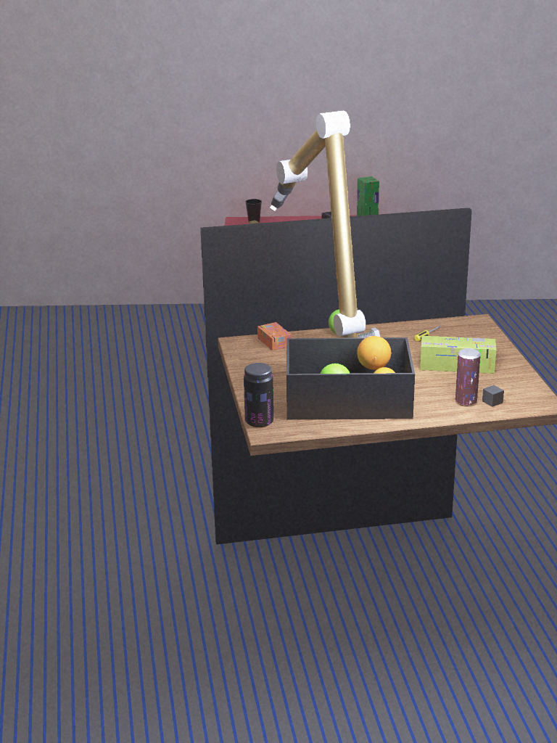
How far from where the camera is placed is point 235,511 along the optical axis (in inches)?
144.23

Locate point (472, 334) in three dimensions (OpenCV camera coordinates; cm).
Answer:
(53.2, -10.2, 313.0)

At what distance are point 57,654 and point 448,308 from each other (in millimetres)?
1532

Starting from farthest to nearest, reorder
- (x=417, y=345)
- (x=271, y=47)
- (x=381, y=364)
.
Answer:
(x=271, y=47) → (x=417, y=345) → (x=381, y=364)

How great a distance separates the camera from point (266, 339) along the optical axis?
10.078ft

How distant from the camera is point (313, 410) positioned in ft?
8.88

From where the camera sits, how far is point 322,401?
2695 mm

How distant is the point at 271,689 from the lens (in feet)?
10.19

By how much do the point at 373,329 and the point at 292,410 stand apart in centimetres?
48.9

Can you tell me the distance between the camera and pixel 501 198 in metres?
5.22

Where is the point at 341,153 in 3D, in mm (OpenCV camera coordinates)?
(154, -529, 2774)

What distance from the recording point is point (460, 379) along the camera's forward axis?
2.74 m

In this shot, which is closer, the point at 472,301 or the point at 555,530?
the point at 555,530

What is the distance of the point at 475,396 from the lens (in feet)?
9.05

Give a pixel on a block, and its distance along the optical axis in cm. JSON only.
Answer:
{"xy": [492, 395], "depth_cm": 274.6}

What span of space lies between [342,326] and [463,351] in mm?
319

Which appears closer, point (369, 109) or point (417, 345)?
point (417, 345)

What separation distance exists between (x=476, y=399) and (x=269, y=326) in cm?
63.8
